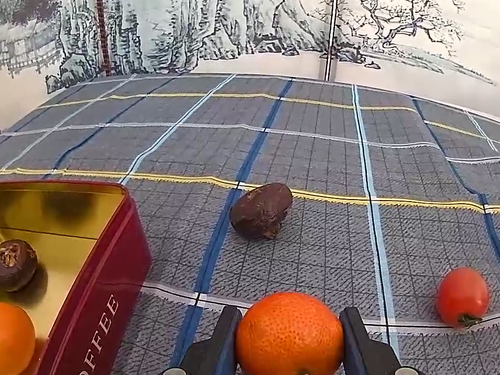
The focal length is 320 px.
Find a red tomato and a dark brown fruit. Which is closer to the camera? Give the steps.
Red tomato: pixel (463, 297), depth: about 14.8 cm
Dark brown fruit: pixel (257, 216), depth: about 18.8 cm
Depths: 14.8 < 18.8
Closer to the camera: red tomato
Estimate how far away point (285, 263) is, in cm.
19.1
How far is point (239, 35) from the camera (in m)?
0.544
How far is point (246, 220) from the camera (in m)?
0.190
